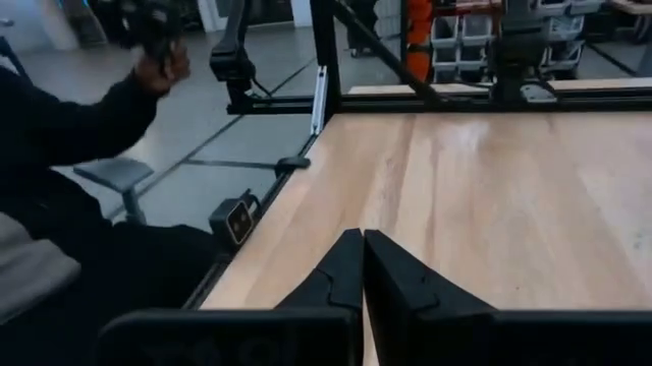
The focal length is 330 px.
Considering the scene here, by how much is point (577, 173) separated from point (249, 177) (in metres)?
1.677

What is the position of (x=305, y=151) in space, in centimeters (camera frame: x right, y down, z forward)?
(-4.1, -5.8, 60.4)

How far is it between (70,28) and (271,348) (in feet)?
19.604

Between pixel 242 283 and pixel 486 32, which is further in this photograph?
pixel 486 32

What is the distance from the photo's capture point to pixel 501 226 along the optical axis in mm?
385

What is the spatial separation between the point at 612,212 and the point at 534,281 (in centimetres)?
16.3

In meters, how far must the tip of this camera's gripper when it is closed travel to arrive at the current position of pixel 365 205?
0.343

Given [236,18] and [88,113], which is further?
[236,18]

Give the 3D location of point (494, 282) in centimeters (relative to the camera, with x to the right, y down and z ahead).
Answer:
(16.2, 9.5, 31.9)

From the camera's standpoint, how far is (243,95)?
0.774 metres

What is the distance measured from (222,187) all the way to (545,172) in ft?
5.454

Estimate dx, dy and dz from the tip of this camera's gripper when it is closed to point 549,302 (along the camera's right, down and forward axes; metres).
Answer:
(0.189, 0.088, 0.185)

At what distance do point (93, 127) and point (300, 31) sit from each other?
204.27 inches

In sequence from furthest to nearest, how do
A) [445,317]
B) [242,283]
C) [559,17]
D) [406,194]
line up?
[559,17], [406,194], [242,283], [445,317]

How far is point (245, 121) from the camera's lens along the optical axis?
8.767 ft

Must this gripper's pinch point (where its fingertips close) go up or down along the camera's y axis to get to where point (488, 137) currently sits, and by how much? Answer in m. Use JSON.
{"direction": "up", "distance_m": 0.098}

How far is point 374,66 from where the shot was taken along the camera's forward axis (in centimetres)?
343.5

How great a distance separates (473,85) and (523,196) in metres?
0.403

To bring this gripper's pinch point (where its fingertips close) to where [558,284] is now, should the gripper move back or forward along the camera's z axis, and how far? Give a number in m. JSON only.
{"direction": "forward", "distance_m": 0.200}

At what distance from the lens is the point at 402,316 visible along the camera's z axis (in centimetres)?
6.5

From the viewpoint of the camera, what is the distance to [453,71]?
202.3cm

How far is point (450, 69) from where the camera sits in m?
2.021

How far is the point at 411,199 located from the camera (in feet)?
1.473

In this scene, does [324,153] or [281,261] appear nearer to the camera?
[281,261]

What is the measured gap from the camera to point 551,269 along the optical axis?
1.066 feet

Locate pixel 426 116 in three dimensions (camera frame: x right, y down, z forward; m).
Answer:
(0.200, -0.138, 0.673)

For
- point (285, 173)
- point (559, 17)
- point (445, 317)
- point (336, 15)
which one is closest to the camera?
point (445, 317)
